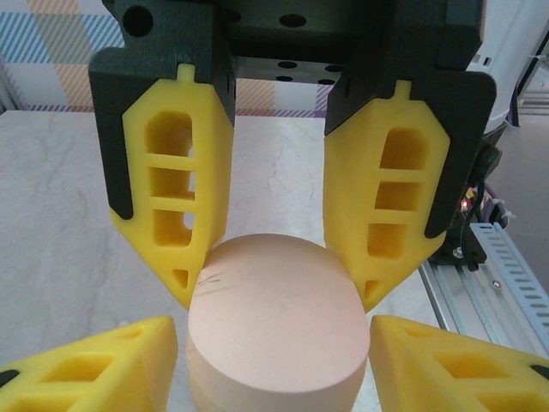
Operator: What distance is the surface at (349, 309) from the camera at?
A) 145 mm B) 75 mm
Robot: B
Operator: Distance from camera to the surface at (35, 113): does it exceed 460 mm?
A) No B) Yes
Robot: B
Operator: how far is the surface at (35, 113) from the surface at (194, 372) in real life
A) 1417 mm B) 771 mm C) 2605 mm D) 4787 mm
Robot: B
